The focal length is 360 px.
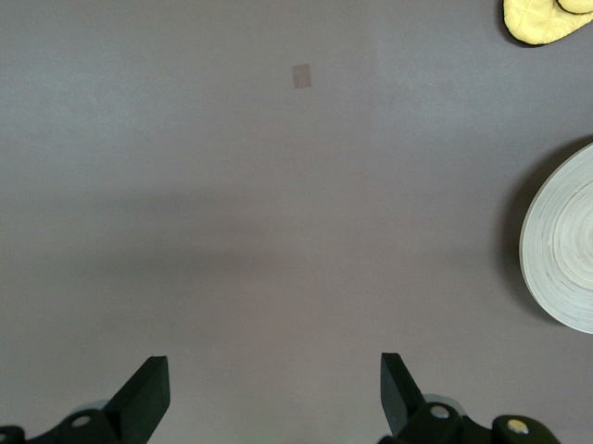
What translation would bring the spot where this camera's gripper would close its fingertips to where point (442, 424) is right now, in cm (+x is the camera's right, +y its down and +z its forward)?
(5.0, -0.7, -6.6)

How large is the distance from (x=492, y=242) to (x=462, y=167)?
0.125 meters

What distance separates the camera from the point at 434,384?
1.962 feet

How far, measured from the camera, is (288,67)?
48.4cm

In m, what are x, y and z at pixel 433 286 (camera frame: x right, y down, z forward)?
(0.207, 0.094, 0.555)

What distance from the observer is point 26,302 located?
1.903 feet

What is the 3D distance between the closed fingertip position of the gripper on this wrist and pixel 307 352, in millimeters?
450

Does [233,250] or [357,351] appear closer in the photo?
[233,250]

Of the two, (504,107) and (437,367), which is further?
(437,367)

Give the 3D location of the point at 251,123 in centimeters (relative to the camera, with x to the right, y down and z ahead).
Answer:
(-6.7, -14.4, 50.3)

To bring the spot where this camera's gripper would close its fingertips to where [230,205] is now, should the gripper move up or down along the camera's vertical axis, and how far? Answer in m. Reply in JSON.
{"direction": "up", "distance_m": 0.092}

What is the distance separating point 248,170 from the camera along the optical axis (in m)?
0.518

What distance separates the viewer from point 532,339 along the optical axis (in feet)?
1.880

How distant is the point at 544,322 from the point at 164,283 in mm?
606

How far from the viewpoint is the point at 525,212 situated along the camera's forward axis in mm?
524

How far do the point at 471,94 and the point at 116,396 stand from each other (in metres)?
0.527

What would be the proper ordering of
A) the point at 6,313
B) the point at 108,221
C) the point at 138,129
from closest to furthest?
the point at 138,129, the point at 108,221, the point at 6,313

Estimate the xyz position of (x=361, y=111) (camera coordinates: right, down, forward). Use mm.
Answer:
(86, -159, 495)

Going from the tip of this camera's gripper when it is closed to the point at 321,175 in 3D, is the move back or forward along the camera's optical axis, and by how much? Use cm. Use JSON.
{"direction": "forward", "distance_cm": 35.3}

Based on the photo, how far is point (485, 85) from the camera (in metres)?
0.483

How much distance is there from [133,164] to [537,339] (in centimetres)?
68.4

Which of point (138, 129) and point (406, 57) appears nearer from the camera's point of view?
point (406, 57)

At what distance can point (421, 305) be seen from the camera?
1.849ft

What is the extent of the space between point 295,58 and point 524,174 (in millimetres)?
363

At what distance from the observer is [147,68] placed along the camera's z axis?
1.603 ft

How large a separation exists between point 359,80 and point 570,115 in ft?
0.966

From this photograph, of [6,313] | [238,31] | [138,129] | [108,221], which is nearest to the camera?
[238,31]
